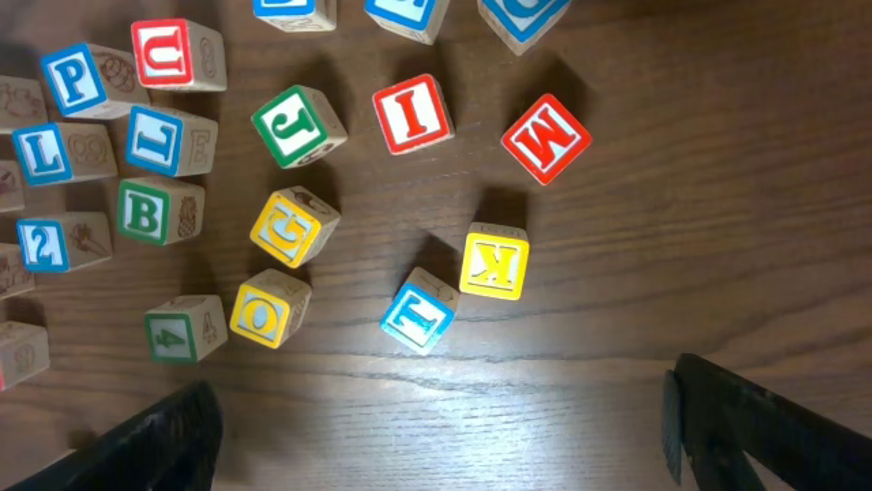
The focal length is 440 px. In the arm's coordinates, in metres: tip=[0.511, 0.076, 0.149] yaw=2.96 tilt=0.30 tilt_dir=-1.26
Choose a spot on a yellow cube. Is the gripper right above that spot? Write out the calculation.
Yellow cube: pixel (497, 246)
Spot straight below the gripper: (469, 272)
Error right in the image ≈ 0.014 m
Error up in the image ≈ 0.014 m
Image right, in the arm's axes = (cos(yaw), sin(yaw)) = (cos(2.96), sin(2.96)) = (-0.984, 0.181)
Image up, in the arm's axes = (-sin(yaw), cos(yaw)) = (-0.181, -0.984)
Move = error right * image right + error up * image up = 0.014 * (-0.984, 0.181) + 0.014 * (-0.181, -0.984) = (-0.016, -0.011) m
Target = tip + move = (0.511, 0.076) + (-0.016, -0.011) = (0.495, 0.065) m
Distance to move = sqrt((-0.016)^2 + (-0.011)^2) = 0.019 m
Lined up (within 0.02 m)? 0.019 < 0.02, so yes
